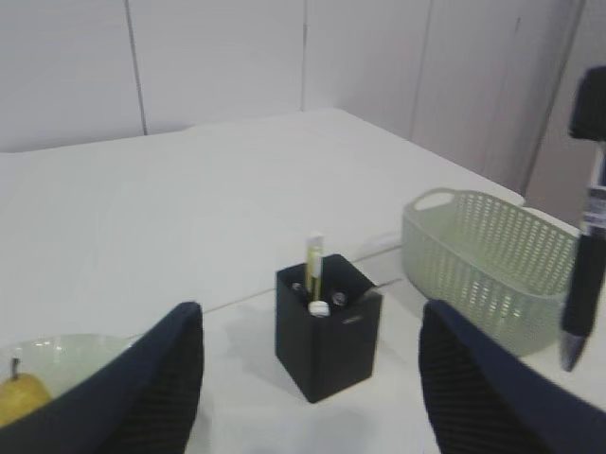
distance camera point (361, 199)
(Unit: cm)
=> It's roughly 79.1 cm from the lens.
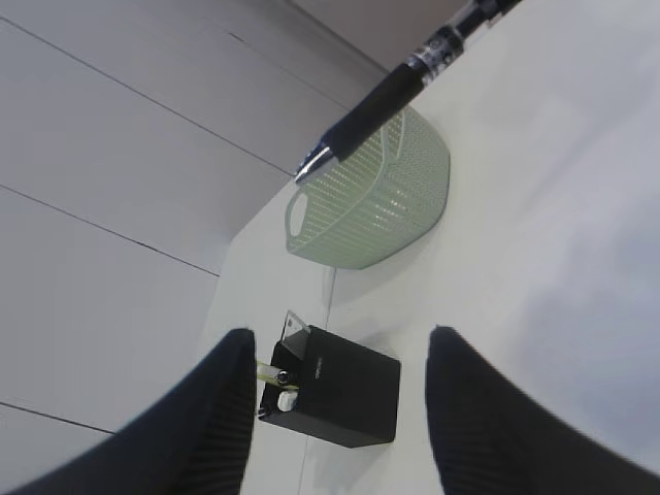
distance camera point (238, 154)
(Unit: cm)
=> It's roughly 140.2 cm from the lens.
